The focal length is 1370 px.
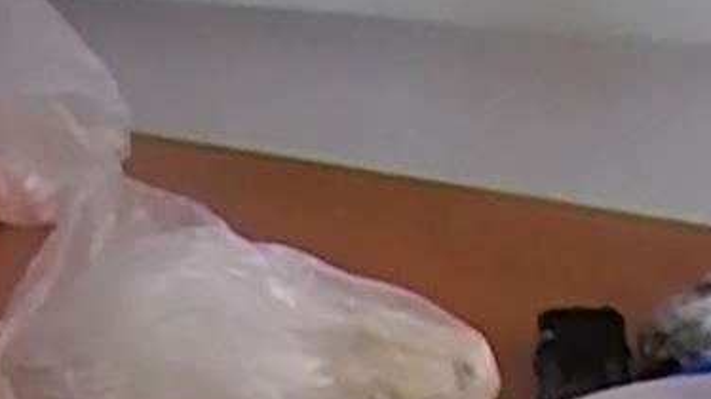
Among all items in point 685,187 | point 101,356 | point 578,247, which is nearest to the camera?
point 101,356

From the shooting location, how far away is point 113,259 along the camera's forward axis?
676 mm

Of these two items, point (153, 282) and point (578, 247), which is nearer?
point (153, 282)

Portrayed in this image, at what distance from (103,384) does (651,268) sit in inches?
18.80

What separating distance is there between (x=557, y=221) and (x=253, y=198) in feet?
0.747

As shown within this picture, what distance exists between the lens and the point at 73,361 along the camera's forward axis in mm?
649

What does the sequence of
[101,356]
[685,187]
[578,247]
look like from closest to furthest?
1. [101,356]
2. [578,247]
3. [685,187]

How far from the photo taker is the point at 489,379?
0.735 m

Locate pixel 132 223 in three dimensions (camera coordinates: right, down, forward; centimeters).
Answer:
(-11.1, 1.2, 67.7)

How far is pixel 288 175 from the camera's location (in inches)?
41.66

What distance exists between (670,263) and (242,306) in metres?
0.423

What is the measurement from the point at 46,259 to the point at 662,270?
492 mm

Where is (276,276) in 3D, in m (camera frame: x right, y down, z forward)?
(-0.040, 0.039, 0.689)

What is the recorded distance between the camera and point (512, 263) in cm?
103.5

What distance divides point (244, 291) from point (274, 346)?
0.033m

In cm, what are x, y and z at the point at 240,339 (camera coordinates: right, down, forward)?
(-5.7, 6.9, 67.2)

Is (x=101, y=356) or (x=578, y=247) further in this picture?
(x=578, y=247)

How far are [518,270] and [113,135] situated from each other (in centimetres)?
41.8

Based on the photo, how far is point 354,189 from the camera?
1.046m

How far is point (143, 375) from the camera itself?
0.663 m

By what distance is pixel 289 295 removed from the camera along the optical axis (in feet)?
2.248

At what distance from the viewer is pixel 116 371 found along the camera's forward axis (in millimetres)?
658

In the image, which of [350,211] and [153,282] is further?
[350,211]
